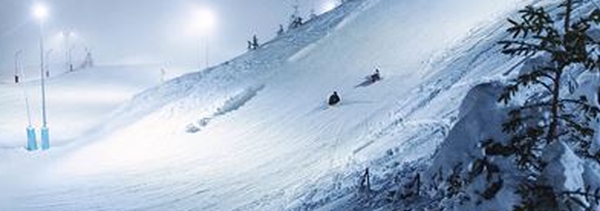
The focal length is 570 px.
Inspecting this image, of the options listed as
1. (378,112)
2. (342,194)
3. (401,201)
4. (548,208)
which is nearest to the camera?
(548,208)

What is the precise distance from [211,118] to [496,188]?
19.3 meters

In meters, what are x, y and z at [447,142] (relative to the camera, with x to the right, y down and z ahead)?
(1.24, 0.31, 5.00)

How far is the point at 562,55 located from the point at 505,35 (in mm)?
15270

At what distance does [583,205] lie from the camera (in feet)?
14.6

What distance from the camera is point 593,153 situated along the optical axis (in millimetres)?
5298

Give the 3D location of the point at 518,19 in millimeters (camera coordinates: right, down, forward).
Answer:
(7981, -3206, 21884)

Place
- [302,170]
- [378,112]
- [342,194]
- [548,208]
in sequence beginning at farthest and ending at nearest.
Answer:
1. [378,112]
2. [302,170]
3. [342,194]
4. [548,208]

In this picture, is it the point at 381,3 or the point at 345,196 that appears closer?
the point at 345,196

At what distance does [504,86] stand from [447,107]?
9595mm

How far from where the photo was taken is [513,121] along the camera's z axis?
4.74m

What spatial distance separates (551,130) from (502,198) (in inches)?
27.6

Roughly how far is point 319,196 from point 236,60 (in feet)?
73.9

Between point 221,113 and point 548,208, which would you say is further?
point 221,113

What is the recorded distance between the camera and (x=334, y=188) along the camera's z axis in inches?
464

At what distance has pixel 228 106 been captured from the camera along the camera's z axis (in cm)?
2455

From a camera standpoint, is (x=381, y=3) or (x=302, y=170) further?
(x=381, y=3)

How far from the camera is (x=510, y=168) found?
4.88 metres

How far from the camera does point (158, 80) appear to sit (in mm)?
50297

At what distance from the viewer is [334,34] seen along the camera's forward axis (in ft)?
103

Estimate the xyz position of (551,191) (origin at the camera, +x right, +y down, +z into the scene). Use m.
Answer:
(1.89, 0.65, 4.57)

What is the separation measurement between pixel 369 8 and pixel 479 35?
13.4 metres

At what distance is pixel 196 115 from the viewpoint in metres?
24.3
